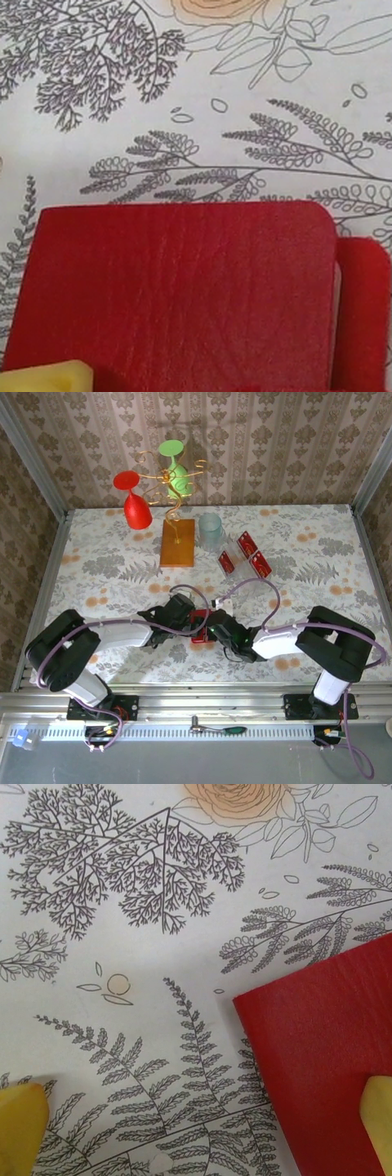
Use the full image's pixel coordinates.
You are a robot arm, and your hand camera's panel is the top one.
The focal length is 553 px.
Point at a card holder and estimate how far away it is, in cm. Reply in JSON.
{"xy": [182, 288], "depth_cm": 10.3}
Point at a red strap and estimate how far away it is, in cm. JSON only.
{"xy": [366, 309], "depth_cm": 9.6}
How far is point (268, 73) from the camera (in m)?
0.12
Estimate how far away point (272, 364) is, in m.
0.09
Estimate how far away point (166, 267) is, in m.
0.11
